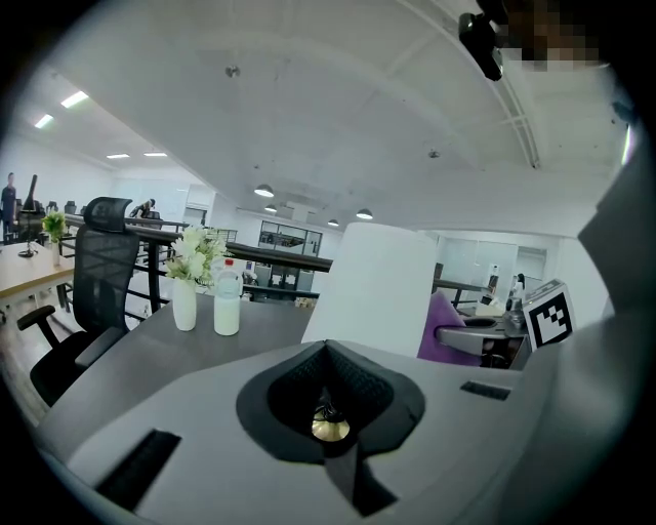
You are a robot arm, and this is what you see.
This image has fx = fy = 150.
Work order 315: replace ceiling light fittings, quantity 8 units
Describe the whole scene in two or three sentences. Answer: This is a wide, fisheye view of a bright indoor space with white walls and a white ceiling with lights. A grey table holds a white vase of pale flowers and a bottle, with a black office chair beside it and a dark railing behind. Pale and black equipment fills the foreground, and a purple object and a black-and-white patterned marker are on the right.
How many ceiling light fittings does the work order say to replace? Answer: The work order says to replace 8 units.
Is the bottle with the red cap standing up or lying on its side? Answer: The bottle is standing upright.
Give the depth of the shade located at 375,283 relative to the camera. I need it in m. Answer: ~0.15 m
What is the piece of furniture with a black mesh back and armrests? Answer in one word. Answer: Chair
